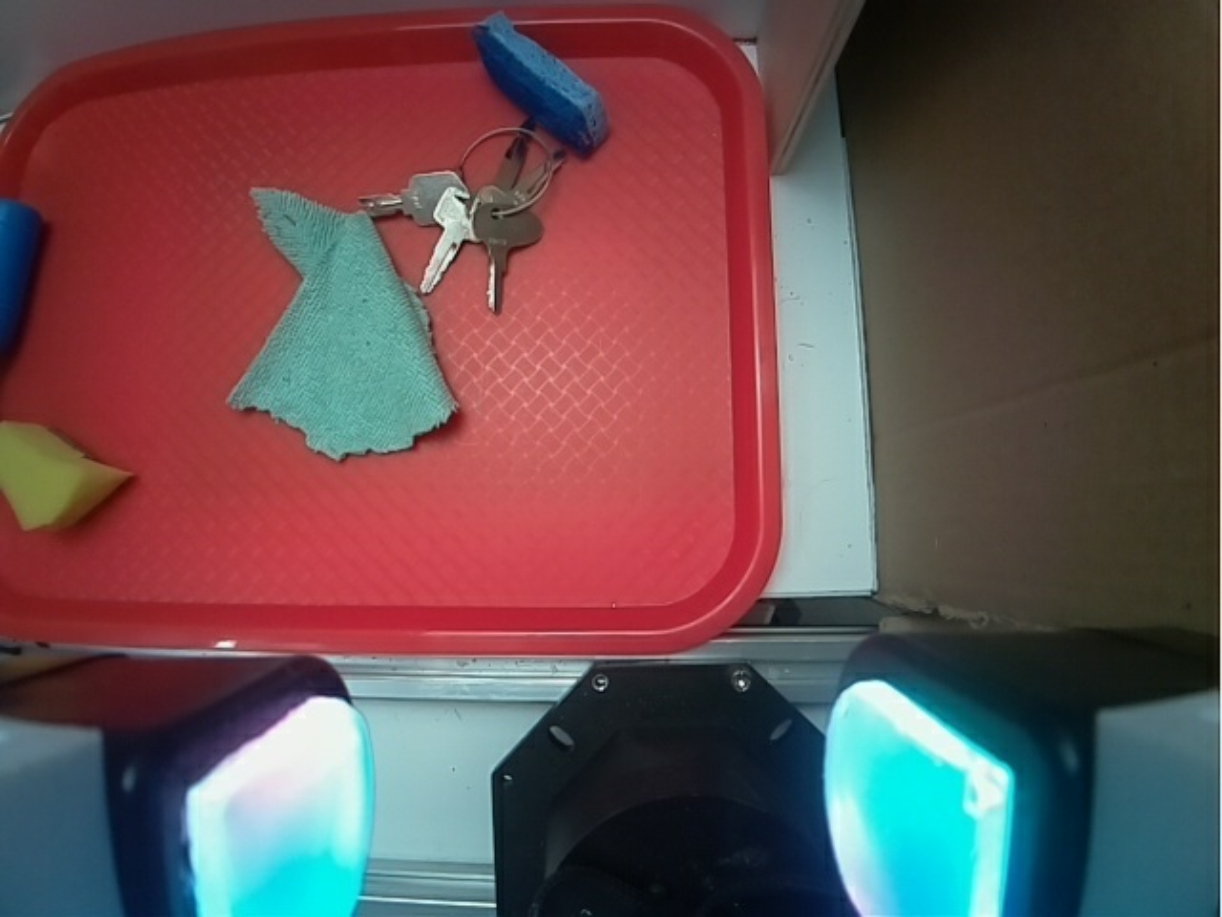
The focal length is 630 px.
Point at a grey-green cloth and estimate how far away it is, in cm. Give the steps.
Pixel: (346, 371)
Opposite edges: (337, 459), (364, 214)
Span in pixels = sqrt((364 - 337)**2 + (459 - 214)**2) = 246 px
Actual span ~ 12.2 cm
Depth = focal length * actual span / span in pixels = 630 * 12.2 / 246 = 31.2 cm
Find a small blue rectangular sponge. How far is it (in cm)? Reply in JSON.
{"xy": [541, 85], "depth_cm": 29.0}
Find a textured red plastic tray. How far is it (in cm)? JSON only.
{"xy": [592, 511], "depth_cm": 30.0}
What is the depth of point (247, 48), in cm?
31.4
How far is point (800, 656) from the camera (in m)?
0.293
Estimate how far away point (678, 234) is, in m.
0.313
